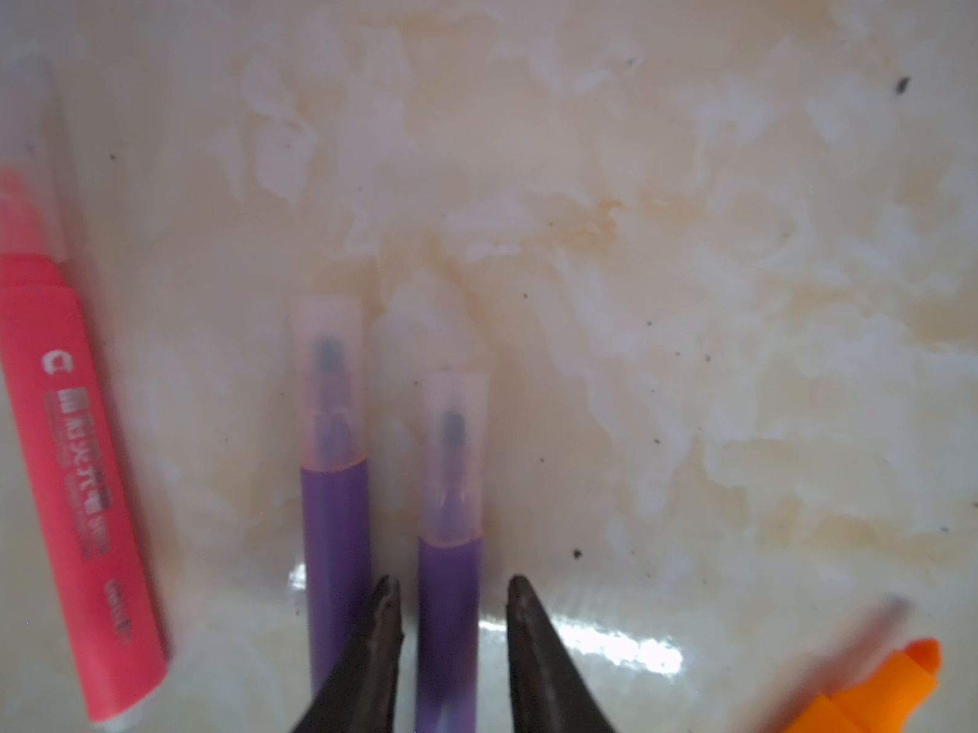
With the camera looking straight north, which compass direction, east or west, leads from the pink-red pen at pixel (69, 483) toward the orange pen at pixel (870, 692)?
east
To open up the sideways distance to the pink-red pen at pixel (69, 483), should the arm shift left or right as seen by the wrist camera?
right
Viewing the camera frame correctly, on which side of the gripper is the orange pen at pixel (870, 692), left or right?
right
